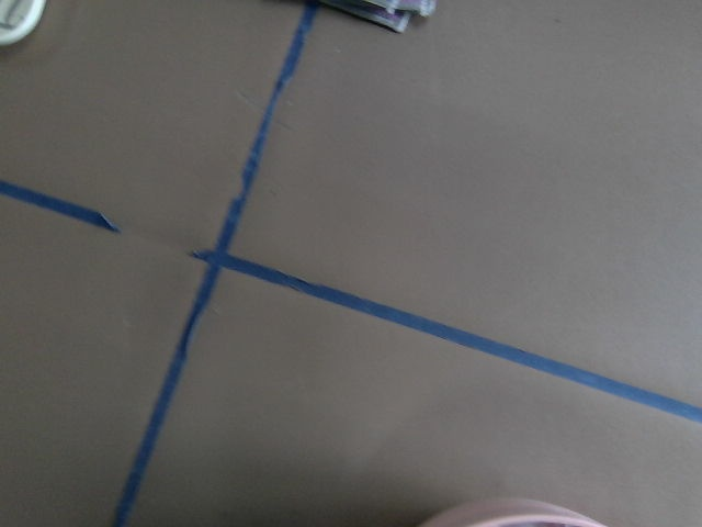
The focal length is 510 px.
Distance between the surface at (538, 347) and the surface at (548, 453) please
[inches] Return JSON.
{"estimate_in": 3.0}
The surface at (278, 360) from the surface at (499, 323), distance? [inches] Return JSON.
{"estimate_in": 6.3}
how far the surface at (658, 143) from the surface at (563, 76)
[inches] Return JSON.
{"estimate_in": 3.3}
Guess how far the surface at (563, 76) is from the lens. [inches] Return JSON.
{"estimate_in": 14.4}
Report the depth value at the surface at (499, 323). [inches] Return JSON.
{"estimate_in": 14.2}
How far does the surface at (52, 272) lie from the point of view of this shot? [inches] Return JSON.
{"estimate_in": 14.2}
